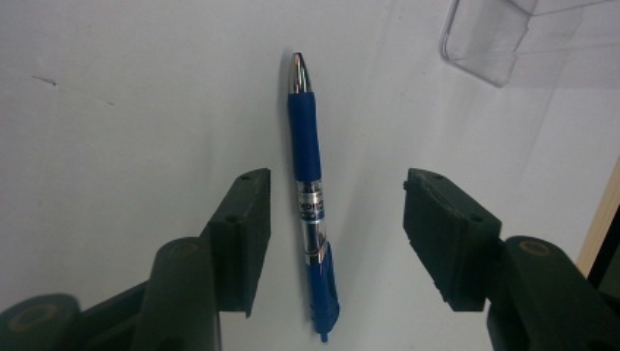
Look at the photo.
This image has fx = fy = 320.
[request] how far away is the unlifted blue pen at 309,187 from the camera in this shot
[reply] Maybe 0.140 meters.
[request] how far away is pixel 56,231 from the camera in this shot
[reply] Maybe 0.115 meters.
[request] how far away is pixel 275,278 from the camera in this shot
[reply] Maybe 0.158 meters.
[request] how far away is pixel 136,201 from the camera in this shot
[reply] Maybe 0.123 meters.
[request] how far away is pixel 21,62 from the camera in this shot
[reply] Maybe 0.100 meters.
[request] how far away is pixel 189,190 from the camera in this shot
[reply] Maybe 0.130 meters.
